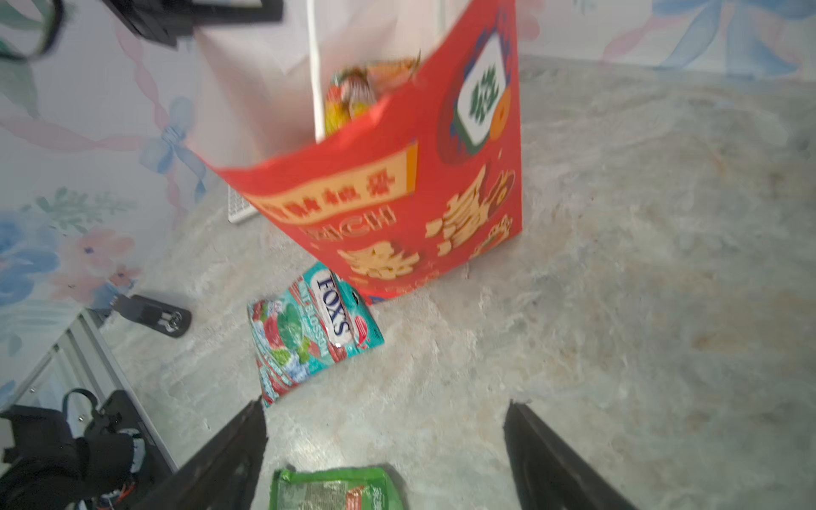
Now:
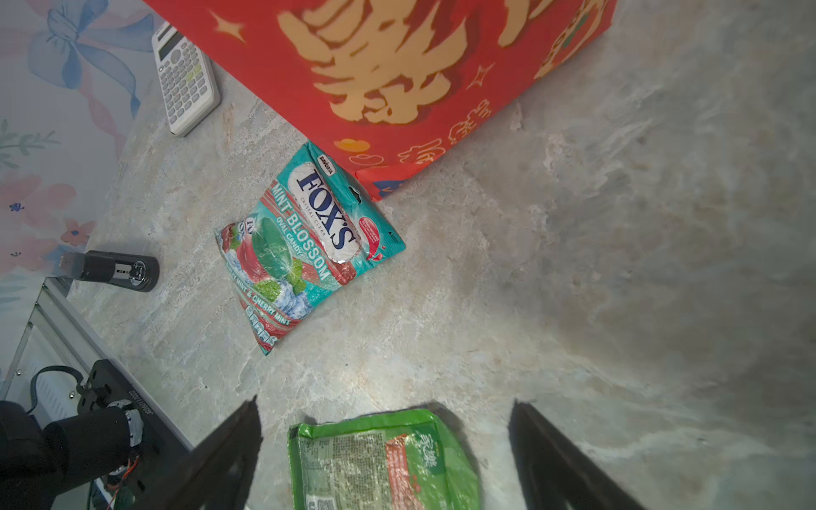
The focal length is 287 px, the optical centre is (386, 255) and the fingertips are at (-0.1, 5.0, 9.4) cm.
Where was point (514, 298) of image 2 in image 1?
[450, 393]
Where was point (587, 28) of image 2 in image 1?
[500, 236]
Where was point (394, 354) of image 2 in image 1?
[364, 422]
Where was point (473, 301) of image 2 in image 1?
[424, 390]
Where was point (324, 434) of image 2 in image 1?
[300, 479]
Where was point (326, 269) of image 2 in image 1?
[326, 348]
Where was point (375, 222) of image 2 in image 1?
[365, 320]
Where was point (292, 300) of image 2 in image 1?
[297, 367]
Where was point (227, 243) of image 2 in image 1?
[257, 315]
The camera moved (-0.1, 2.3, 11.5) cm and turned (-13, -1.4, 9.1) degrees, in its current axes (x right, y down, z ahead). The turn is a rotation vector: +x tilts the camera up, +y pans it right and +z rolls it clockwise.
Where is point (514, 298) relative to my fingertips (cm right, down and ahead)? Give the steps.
In image 1: (450, 393)
Lens distortion: small
Without the rotation = (450, 393) rotated by (13, 1.4, -9.1) degrees = (467, 309)
Disparity in x = 467 - 514 = -47 px
Pixels from centre = 467 - 386 = 81 px
Depth = (focal length · move right - pixels from centre · move ahead) / disparity = (287 · (-0.1) - 81 · 11.5) / (-47) = (-28.7 - 931.5) / (-47) = -960.2 / (-47) = 20.4 cm
Right of the camera ≈ 9.1 cm
Down from the camera ≈ 2.9 cm
From the fingertips = (right, down, depth) - fingertips = (9.1, 2.9, 20.4) - (-0.1, 5.0, 9.4) = (9.2, -2.1, 11.0) cm
Between the fingers? no
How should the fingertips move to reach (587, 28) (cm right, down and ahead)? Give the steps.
In image 1: (500, 236)
Lens distortion: small, but non-square pixels can throw off triangulation
Estimated depth ≈ 17.6 cm
Right of the camera ≈ 12.4 cm
Down from the camera ≈ -13.1 cm
From the fingertips = (right, down, depth) - fingertips = (12.4, -13.1, 17.6) - (-0.1, 5.0, 9.4) = (12.5, -18.1, 8.2) cm
Between the fingers? no
